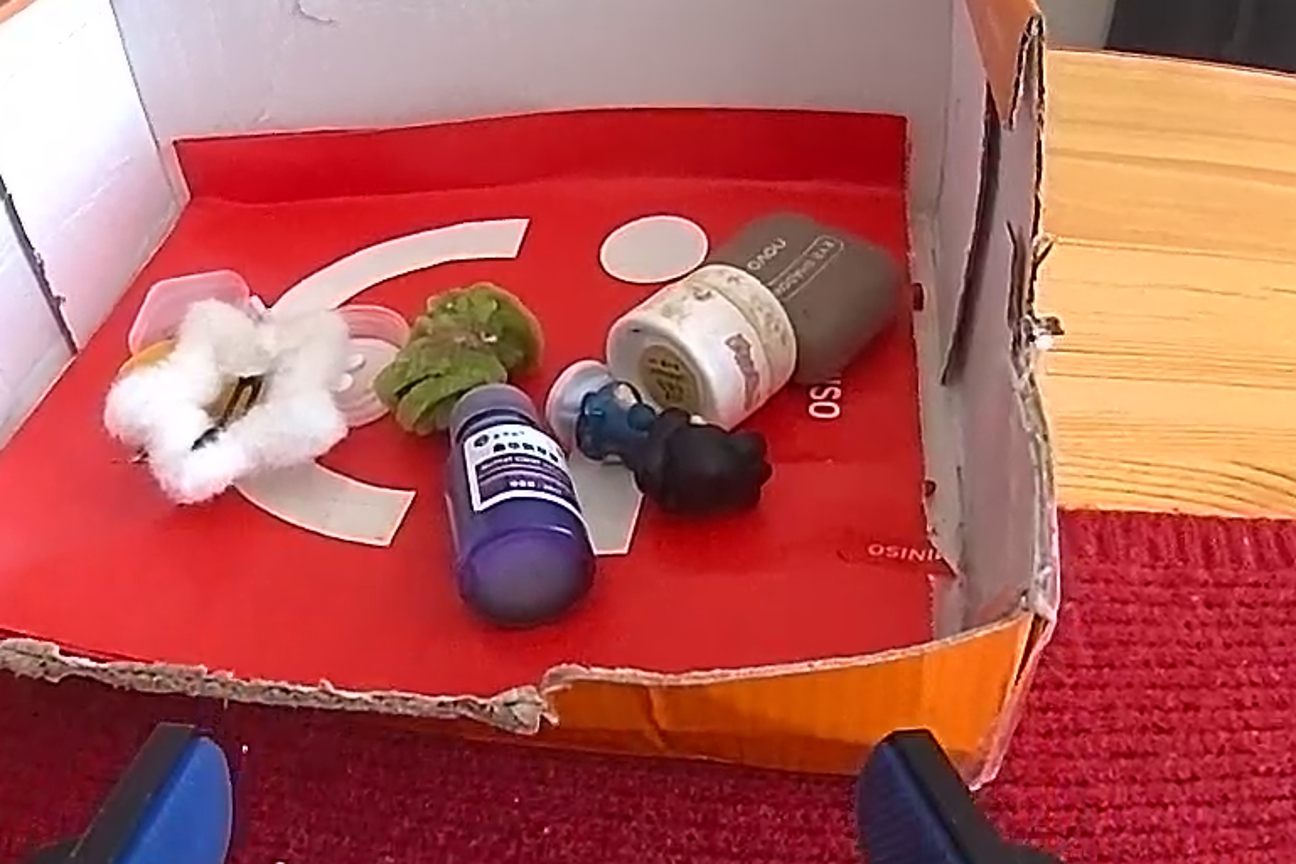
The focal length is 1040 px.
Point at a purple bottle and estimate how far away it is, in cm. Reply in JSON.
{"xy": [521, 541], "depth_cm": 19.8}
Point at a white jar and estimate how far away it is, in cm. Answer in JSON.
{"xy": [708, 351], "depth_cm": 22.3}
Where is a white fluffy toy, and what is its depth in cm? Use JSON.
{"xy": [240, 396], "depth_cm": 26.4}
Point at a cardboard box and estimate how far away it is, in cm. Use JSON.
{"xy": [577, 46], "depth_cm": 30.6}
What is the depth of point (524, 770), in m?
0.198
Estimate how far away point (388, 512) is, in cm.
24.6
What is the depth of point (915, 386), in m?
0.249
